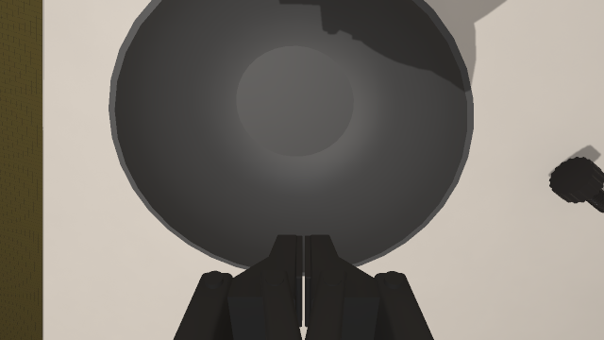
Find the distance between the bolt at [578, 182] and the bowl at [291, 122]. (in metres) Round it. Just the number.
0.18
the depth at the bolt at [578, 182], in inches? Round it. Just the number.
10
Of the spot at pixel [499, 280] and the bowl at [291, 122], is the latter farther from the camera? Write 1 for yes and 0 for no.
0
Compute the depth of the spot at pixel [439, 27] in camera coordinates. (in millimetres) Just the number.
177
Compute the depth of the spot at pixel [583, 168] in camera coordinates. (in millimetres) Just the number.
260
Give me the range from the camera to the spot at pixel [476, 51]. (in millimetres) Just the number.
241
